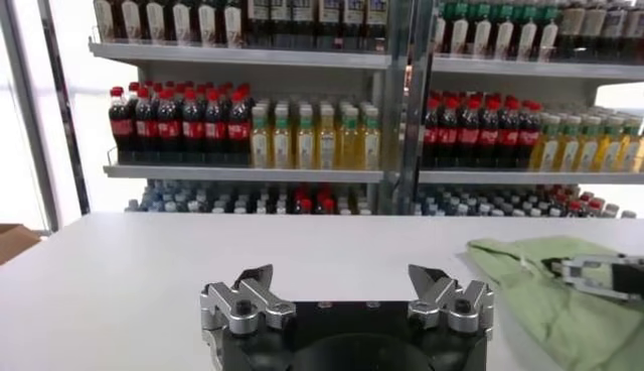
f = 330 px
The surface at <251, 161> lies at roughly 1094 mm from the camera.
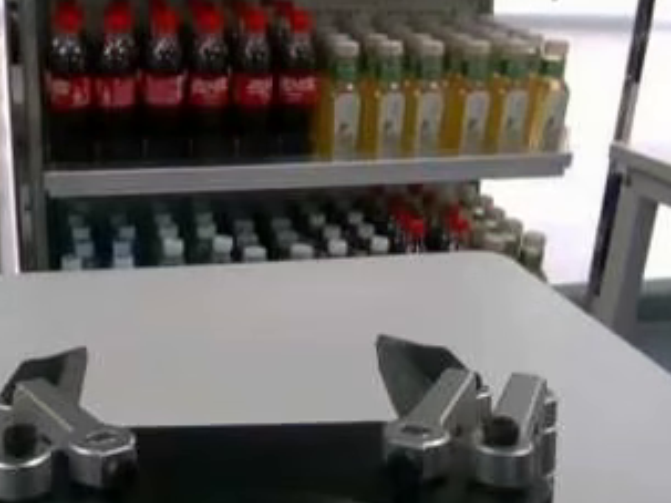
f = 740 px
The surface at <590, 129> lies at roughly 2003 mm from the camera.
